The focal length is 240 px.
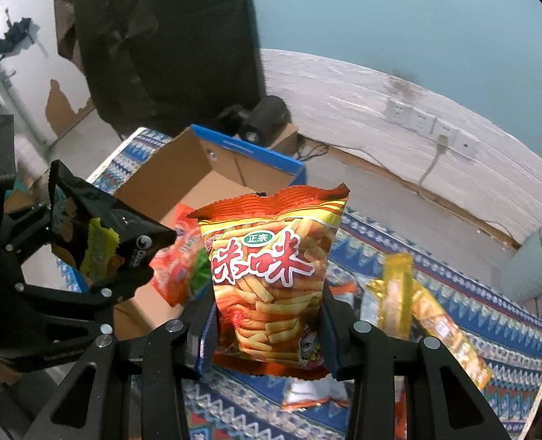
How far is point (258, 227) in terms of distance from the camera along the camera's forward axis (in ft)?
0.32

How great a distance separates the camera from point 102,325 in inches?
3.97

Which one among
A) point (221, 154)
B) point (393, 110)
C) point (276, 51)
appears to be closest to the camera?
point (221, 154)

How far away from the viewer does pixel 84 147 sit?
137.4 cm

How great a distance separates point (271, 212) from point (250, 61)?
88.4cm

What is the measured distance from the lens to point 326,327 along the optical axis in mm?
80

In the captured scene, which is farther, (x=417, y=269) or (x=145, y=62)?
(x=145, y=62)

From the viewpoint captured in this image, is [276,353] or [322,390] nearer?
[276,353]

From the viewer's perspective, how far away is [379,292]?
0.950ft

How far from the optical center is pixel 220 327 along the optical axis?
9.1 cm

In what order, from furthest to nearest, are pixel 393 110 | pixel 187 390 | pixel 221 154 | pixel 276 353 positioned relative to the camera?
pixel 393 110 > pixel 221 154 > pixel 187 390 > pixel 276 353

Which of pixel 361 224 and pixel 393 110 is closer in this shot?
pixel 361 224

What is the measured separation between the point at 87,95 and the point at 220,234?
8.772 feet

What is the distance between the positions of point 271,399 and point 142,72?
745mm

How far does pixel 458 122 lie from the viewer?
53.2cm

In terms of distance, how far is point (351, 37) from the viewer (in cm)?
54.9

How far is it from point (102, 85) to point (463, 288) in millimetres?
1009

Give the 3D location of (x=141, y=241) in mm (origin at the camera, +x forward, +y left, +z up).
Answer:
(140, 84, -14)

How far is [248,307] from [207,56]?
78.1 centimetres

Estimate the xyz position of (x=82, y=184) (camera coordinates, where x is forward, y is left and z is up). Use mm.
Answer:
(132, 135, 26)

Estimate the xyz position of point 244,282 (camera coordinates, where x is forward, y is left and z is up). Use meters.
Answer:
(0.087, 0.010, -0.023)

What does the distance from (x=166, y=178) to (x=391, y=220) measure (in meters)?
0.74

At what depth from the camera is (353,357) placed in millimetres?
63
